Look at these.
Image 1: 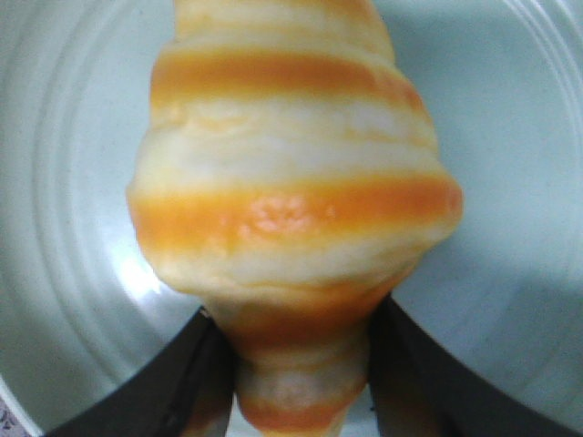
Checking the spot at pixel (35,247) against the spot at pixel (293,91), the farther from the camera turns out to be the spot at pixel (35,247).
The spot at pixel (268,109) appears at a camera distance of 8.2cm.
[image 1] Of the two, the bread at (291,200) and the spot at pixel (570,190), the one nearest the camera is the bread at (291,200).
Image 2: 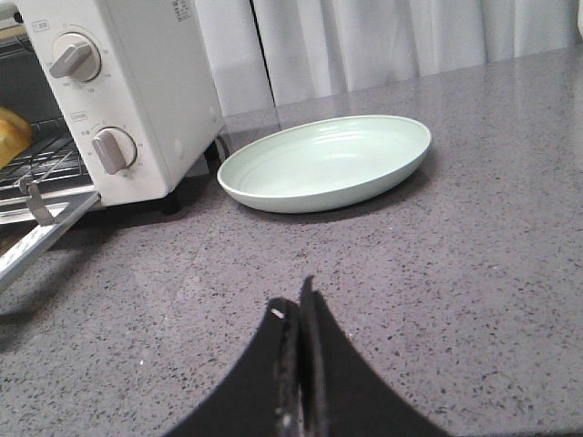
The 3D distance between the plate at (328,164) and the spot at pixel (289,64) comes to 33.3cm.
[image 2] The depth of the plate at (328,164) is 44.8cm.
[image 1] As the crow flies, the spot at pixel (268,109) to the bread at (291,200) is 1.8cm.
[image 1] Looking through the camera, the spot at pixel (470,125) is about 13.7cm away.
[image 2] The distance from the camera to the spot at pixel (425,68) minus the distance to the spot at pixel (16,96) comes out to 11.3cm.
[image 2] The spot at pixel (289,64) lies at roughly 72.1cm from the camera.
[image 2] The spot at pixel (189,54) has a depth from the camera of 48.2cm.
